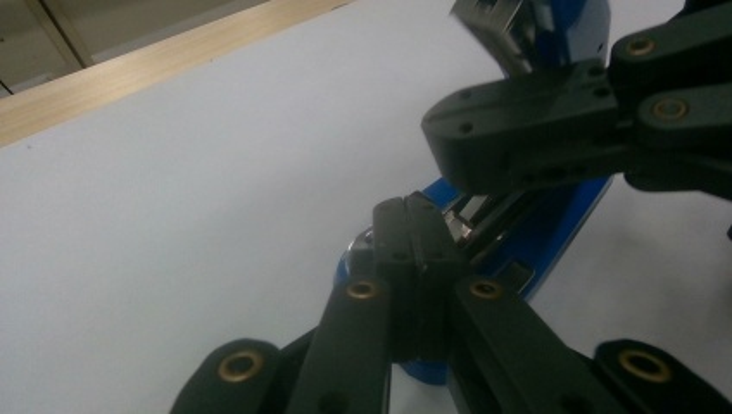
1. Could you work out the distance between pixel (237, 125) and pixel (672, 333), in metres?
0.210 metres
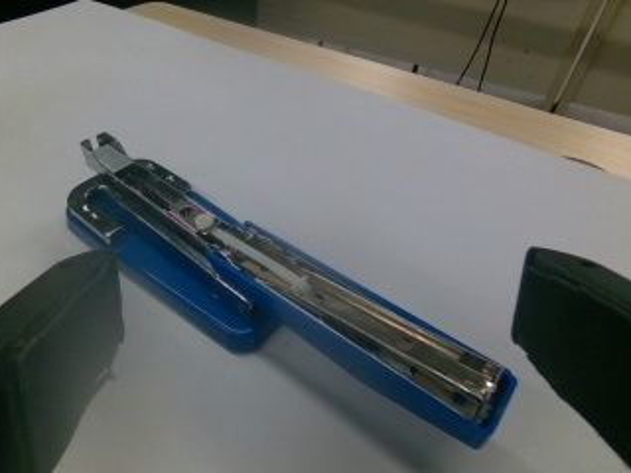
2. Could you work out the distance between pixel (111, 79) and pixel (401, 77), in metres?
0.261 metres
